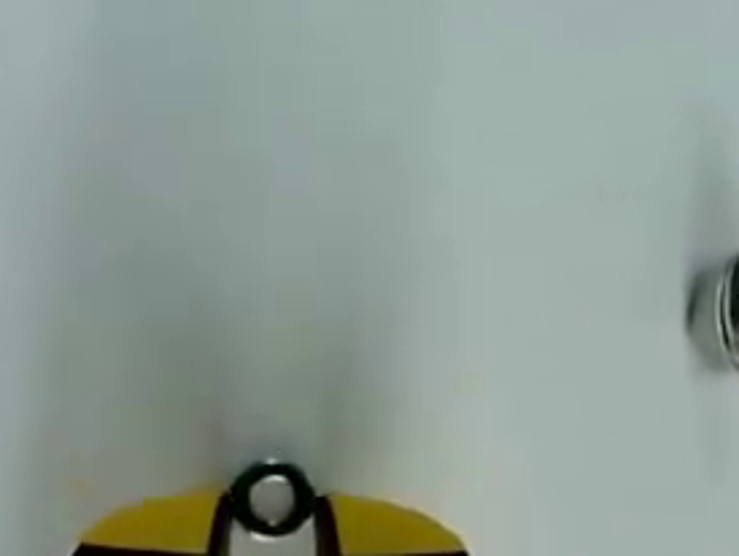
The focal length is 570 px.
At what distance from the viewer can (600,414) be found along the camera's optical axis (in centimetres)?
14.0

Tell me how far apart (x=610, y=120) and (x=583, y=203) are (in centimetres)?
2.9

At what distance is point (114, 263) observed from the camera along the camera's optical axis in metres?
0.122

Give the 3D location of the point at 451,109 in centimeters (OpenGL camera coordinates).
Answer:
(2.2, 4.3, -14.4)

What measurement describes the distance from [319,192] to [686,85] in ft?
0.429

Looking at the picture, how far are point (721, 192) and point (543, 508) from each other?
0.111 meters

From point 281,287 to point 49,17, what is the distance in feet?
0.324

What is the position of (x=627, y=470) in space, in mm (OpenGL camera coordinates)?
(72, -52, -139)

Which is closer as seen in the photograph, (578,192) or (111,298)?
(111,298)

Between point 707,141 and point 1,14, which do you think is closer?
point 1,14

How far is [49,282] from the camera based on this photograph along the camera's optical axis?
0.389 feet

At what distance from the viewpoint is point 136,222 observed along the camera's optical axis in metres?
0.124

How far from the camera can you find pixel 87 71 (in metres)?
0.127

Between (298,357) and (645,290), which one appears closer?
(298,357)

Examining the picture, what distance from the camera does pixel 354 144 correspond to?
0.450 ft

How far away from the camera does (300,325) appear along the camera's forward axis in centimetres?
12.8

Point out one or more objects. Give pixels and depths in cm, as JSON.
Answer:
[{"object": "small washer", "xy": [271, 500], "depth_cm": 12.0}]

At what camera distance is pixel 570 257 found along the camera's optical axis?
144 millimetres
